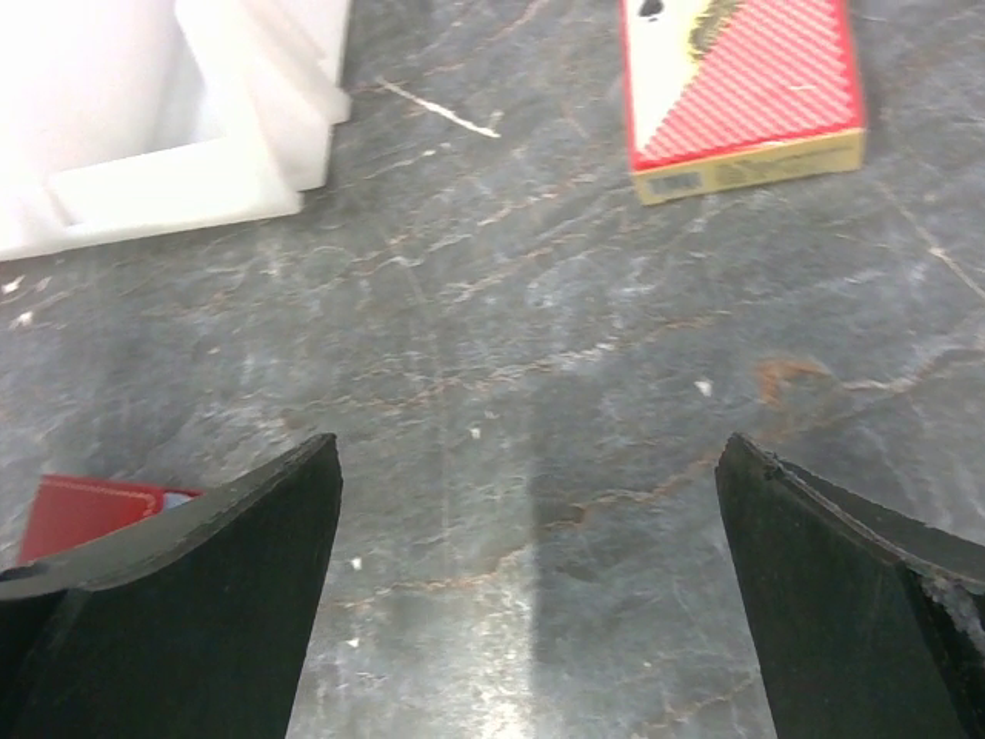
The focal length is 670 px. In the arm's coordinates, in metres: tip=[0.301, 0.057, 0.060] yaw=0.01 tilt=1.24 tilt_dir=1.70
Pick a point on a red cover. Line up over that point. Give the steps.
Red cover: pixel (83, 507)
Where the gripper would land: (589, 483)
Gap right in the picture ≈ -0.187 m
Gap up in the picture ≈ -0.002 m
Picture right, in the arm's axes = (cos(yaw), sin(yaw)) = (cos(0.01), sin(0.01)) = (1.000, 0.010)
Picture up, in the arm's axes = (-sin(yaw), cos(yaw)) = (-0.010, 1.000)
Move = gap right × picture right + gap up × picture up = -0.187 × (1.000, 0.010) + (-0.002) × (-0.010, 1.000) = (-0.187, -0.004) m
Target = tip + move = (0.301, 0.057) + (-0.187, -0.004) = (0.114, 0.053) m
Length of the move = √((-0.187)² + (-0.004)²) = 0.187 m
Lined up before moving (within 0.02 m)? 0.187 ≥ 0.02, so no
